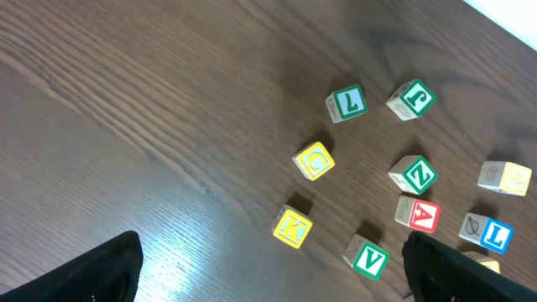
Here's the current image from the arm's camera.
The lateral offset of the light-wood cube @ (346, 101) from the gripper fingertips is 7.7 cm to the right.
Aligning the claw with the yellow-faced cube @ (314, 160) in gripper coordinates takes 4.4 cm to the right and 5.7 cm down.
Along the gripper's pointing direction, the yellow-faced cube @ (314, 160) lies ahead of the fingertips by 17.2 cm.
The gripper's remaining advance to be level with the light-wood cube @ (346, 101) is 20.3 cm.
